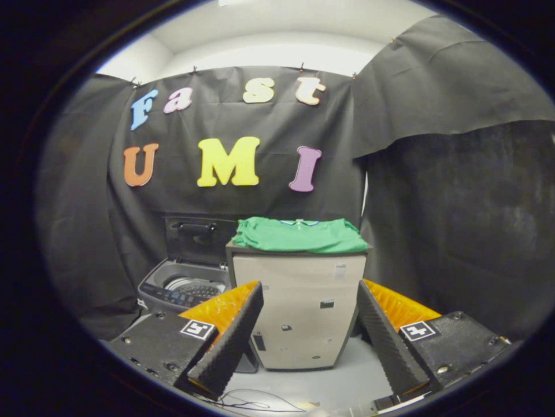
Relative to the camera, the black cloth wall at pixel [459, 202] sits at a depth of 36 cm.
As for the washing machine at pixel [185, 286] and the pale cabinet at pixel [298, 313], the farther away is the washing machine.
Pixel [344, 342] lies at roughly 48 cm from the camera.
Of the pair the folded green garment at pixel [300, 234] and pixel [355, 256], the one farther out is the folded green garment at pixel [300, 234].
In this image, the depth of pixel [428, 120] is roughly 39 cm.
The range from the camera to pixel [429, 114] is 38 cm.
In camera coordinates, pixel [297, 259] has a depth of 42 cm.
